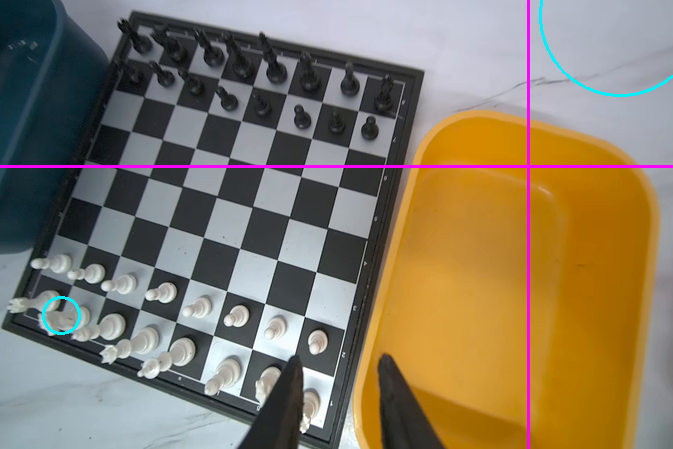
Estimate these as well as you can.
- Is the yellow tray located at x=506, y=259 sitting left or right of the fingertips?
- It's right for the yellow tray located at x=506, y=259.
